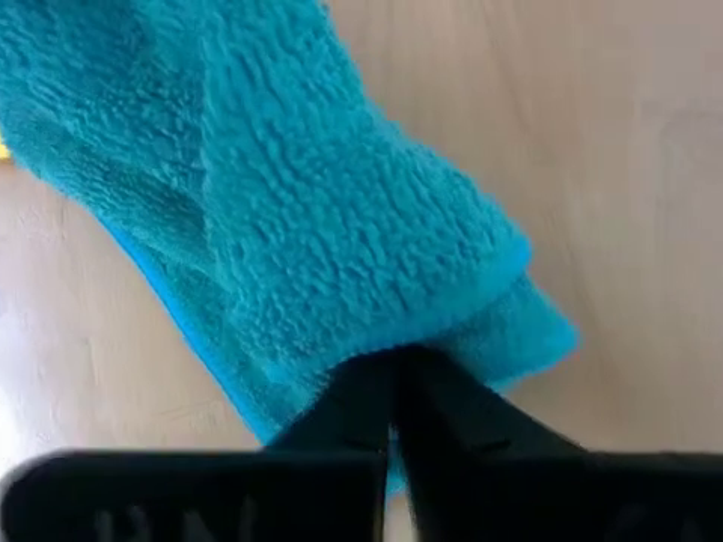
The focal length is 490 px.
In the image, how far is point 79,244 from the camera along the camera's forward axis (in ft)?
0.480

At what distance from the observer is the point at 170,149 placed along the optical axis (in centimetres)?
10.1

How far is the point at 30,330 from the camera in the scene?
15.1 cm

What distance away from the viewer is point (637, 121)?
0.097 meters

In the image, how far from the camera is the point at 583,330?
98mm

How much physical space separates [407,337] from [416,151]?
0.035 metres

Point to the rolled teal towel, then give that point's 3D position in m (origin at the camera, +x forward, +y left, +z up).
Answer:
[294, 225], at (0.091, 0.013, 0.009)

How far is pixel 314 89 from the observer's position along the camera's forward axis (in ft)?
0.302

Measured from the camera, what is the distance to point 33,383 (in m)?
0.150

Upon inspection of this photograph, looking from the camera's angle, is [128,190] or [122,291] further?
[122,291]

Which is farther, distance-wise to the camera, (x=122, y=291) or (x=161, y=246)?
(x=122, y=291)

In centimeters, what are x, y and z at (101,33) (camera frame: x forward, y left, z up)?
(9.7, 5.3, 4.8)

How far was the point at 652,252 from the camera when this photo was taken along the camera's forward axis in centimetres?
9.5

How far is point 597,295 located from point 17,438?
0.569ft

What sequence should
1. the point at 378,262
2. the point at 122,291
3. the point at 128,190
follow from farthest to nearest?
1. the point at 122,291
2. the point at 128,190
3. the point at 378,262

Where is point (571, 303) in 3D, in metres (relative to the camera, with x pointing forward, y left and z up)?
(0.099, -0.042, -0.007)
